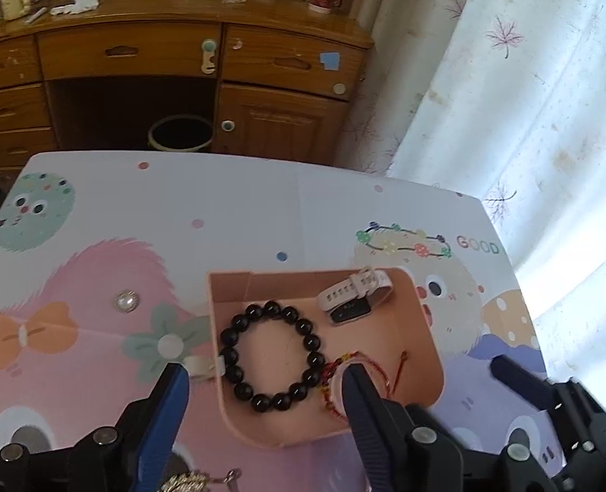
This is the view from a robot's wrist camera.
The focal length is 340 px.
> What is the depth value of pixel [497, 271]? Roughly is fine. Reply in plain English.
In camera coordinates, pixel [497, 271] has a depth of 16in.
> Find which of pixel [108, 121] and pixel [522, 101] lies farther from the camera. Reply in plain English.
Of pixel [108, 121] and pixel [522, 101], the one with the larger depth is pixel [108, 121].
> Give me the range from the camera to pixel [467, 98]. Roughly is fine. Reply in plain English.
The image puts pixel [467, 98] at a depth of 18in.
> Need the farther of pixel [72, 355] and pixel [391, 181] from the camera. Reply in plain English.
Between pixel [72, 355] and pixel [391, 181], the object deeper in the scene is pixel [391, 181].
> Tell me if pixel [428, 302] is nearer to the camera than 20in.
Yes.
> What's the length of the vector from pixel [72, 355] to pixel [391, 181]? Roughly is fine. Reply in plain English.
Taking depth into account, pixel [72, 355] and pixel [391, 181] are 17in apart.
> From pixel [428, 302], how far is pixel [108, 121]? Roughly is fine. Reply in plain English.
Pixel [108, 121] lies at a distance from pixel [428, 302] of about 49in.
